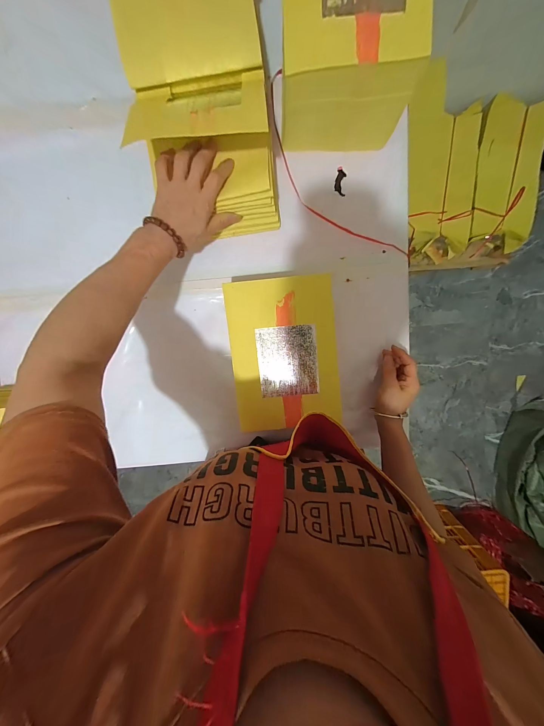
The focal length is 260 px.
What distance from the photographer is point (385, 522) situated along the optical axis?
8.00 inches

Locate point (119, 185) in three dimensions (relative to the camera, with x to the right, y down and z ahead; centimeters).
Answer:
(-33.4, -38.8, 56.0)

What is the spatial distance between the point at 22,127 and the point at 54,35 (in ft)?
0.511

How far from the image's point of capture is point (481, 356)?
1349 mm

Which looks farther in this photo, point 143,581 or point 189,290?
point 189,290

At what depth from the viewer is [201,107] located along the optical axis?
28.6 centimetres

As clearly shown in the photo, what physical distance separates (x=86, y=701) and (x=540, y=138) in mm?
1671

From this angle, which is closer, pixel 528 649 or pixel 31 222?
pixel 528 649

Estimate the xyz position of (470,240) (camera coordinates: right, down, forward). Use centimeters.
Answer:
(81.8, -50.5, 105.8)

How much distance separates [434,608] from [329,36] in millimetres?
519

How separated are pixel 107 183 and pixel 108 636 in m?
0.720

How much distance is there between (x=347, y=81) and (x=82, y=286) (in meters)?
0.378

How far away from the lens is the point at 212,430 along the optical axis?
47.2 cm

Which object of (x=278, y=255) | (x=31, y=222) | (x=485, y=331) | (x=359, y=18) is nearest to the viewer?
(x=359, y=18)

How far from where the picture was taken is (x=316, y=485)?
22.7cm

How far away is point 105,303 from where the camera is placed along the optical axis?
26.5 cm

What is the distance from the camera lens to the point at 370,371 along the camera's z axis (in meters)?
0.457

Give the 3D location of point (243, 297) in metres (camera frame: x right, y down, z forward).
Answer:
(-0.041, -0.095, 0.376)

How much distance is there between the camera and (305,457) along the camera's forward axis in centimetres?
27.6

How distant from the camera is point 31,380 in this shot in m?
0.219

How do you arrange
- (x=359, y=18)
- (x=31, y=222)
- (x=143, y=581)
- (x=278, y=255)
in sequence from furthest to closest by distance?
(x=31, y=222), (x=278, y=255), (x=359, y=18), (x=143, y=581)

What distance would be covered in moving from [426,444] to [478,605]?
1.506 m

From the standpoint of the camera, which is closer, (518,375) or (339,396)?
(339,396)
